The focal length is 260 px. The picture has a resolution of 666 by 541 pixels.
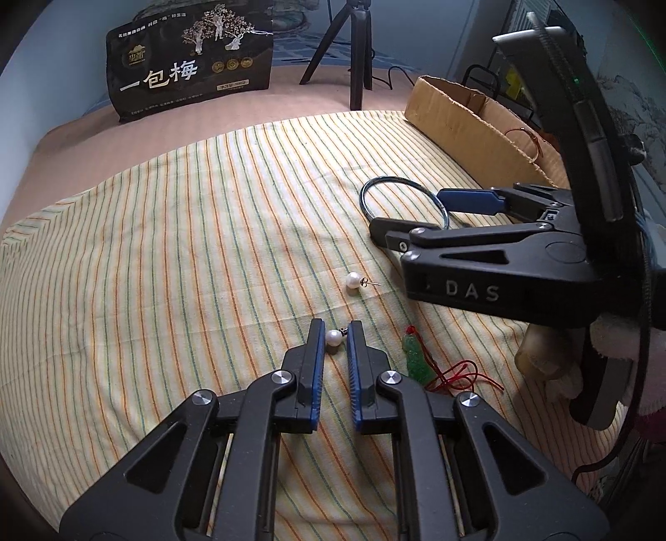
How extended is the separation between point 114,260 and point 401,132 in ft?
0.969

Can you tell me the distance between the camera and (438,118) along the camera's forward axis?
22.5 cm

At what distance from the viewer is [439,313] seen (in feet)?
0.448

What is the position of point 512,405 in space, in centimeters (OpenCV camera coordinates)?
(10.7, 8.6, 10.7)

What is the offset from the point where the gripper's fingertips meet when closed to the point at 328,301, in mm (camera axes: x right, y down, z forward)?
(-2, -15, 2)

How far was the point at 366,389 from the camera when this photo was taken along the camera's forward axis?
0.247 ft

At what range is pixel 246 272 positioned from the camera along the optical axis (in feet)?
0.439

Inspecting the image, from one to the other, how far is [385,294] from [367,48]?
14.25 inches

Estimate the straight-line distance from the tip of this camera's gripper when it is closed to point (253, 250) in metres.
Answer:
0.063

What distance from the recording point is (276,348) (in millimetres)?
114

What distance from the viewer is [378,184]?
0.193m

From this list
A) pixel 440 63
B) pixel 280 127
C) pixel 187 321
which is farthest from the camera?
pixel 440 63

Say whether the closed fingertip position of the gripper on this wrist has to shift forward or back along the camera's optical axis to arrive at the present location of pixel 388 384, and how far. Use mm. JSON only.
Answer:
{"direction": "back", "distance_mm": 56}

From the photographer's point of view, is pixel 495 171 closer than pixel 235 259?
No

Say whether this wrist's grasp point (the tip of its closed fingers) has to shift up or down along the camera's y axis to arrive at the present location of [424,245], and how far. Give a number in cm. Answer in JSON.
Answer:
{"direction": "up", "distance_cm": 4.2}

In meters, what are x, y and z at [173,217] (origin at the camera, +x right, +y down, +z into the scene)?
(-0.107, -0.030, 0.146)

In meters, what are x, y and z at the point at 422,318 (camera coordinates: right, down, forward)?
(0.049, 0.031, 0.134)

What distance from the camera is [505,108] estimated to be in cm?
27.0

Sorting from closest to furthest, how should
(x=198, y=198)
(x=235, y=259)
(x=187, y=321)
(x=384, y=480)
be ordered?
(x=384, y=480) < (x=187, y=321) < (x=235, y=259) < (x=198, y=198)

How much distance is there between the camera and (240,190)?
0.167m

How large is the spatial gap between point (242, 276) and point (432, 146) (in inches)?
9.46

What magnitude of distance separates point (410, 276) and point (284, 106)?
0.269m

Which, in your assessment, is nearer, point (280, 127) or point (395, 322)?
point (395, 322)

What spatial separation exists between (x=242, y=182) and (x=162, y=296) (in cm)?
9.9

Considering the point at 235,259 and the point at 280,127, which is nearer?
the point at 235,259

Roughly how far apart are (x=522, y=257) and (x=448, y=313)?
75mm

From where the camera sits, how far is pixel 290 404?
0.068 meters
